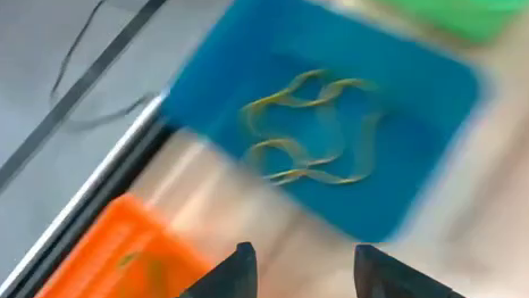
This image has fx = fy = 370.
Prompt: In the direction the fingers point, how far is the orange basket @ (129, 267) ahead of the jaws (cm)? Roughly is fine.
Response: About 16 cm.

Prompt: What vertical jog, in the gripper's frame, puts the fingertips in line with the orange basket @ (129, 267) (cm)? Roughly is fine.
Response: Move the gripper 10 cm down.

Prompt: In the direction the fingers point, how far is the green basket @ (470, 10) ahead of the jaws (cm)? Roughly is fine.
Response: About 18 cm.

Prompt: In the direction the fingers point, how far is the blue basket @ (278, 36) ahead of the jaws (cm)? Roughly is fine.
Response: About 24 cm.

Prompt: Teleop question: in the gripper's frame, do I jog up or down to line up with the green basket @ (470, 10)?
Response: It's up in the gripper's frame.

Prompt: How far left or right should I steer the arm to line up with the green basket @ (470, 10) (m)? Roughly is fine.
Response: It comes to 0.13 m right.

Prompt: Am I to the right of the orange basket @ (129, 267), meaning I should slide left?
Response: Yes

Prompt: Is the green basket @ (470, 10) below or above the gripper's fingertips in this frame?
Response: In the frame, the green basket @ (470, 10) is above the gripper's fingertips.

